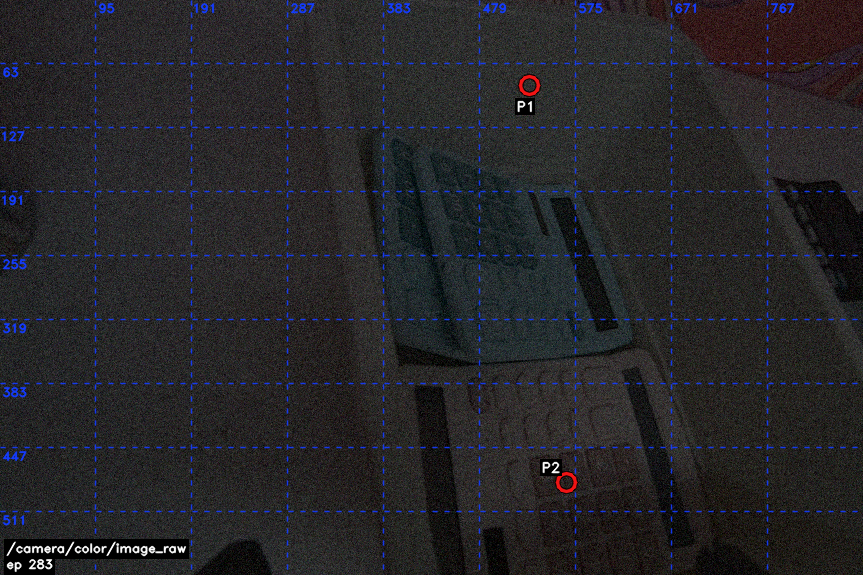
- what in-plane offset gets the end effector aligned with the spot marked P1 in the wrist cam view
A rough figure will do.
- Right 0.03 meters / up 0.07 meters.
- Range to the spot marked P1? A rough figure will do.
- About 0.27 meters.
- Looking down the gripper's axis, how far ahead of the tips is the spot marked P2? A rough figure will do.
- About 0.11 meters.
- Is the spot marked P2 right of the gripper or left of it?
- Right.
